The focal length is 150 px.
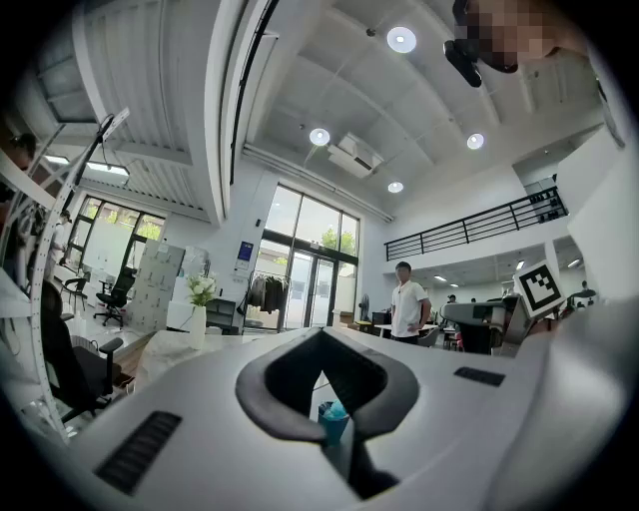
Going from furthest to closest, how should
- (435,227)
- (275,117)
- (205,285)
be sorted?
(435,227), (275,117), (205,285)

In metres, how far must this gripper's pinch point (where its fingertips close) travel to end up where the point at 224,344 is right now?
0.934

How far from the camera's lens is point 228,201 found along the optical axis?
9.342 ft

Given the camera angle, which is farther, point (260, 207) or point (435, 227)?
point (435, 227)

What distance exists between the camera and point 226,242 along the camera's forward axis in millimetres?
3308

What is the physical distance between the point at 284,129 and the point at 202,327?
5338 millimetres

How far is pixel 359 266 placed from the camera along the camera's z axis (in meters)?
5.373

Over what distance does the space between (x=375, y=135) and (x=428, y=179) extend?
285.0 cm

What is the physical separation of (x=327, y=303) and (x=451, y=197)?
558.8cm

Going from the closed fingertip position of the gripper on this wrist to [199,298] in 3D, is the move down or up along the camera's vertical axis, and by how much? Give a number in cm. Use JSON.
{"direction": "down", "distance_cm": 15.4}

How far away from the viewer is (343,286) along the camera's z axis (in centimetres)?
511.7

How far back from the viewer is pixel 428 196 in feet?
15.650

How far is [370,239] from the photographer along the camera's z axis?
18.980 feet

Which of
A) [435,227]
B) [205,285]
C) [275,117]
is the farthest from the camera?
[435,227]

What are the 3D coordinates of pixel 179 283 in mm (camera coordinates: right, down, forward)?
(-2742, 575, 2303)

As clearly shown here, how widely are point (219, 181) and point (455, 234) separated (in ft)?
20.436

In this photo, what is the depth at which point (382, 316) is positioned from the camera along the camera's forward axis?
440.9 centimetres

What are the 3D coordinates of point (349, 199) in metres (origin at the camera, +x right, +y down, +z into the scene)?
(1.139, -2.069, 5.353)

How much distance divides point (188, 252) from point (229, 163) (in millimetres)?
2064

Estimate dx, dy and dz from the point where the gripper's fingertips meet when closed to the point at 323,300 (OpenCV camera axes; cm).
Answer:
(14.2, 141.8, 455.2)

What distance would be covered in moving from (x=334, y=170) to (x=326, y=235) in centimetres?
247.1

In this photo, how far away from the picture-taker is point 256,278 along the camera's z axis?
3498 millimetres

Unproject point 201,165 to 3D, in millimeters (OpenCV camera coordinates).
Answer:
(-1501, -1142, 1461)

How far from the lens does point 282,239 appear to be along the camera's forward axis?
429.5 centimetres

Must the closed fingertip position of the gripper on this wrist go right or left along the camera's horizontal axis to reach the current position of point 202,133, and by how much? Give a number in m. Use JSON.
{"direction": "left", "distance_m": 1.197}

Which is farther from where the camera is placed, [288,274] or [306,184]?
[306,184]

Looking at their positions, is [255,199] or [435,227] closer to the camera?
[255,199]
